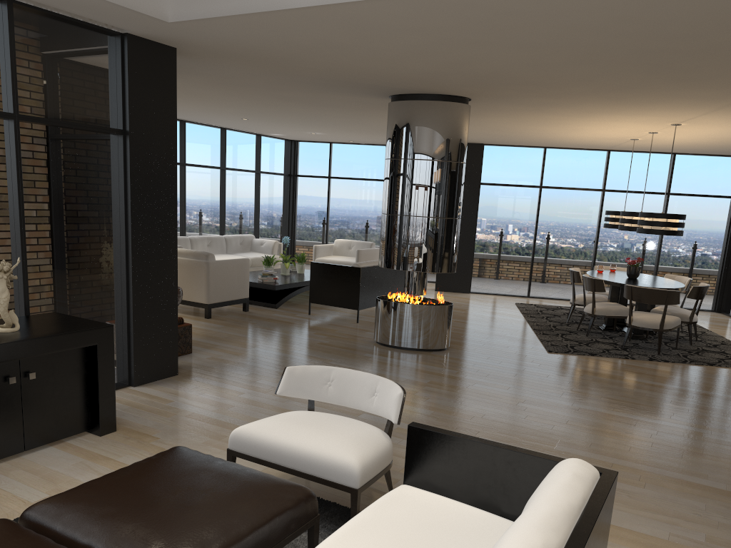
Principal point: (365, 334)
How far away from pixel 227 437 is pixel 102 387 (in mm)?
874

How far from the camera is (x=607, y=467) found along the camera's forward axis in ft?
13.6

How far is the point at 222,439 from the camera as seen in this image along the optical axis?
425 cm

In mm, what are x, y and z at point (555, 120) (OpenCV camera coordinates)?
(2379, -2679, 7880)

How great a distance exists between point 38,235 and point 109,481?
8.56 ft

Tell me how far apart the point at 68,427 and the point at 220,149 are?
328 inches

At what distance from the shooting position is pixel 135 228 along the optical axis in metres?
4.99

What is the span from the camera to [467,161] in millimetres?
11441

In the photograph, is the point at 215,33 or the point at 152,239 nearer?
the point at 215,33

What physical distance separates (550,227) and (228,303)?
630cm

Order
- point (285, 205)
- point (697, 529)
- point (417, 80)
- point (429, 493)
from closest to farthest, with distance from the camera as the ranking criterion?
1. point (429, 493)
2. point (697, 529)
3. point (417, 80)
4. point (285, 205)

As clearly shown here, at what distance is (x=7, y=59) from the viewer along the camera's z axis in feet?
13.2

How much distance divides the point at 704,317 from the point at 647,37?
314 inches

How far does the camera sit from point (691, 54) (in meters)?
4.33

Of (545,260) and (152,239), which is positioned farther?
(545,260)

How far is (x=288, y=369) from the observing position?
11.9ft

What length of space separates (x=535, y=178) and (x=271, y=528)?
1031 centimetres

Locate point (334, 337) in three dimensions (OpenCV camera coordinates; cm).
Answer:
(-37, 3, 755)

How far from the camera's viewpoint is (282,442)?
315 cm

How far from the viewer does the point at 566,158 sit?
11298mm

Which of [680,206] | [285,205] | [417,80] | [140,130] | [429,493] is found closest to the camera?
[429,493]

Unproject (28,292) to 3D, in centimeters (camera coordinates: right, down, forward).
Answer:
(-236, -30, 441)

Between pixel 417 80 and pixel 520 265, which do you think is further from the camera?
pixel 520 265
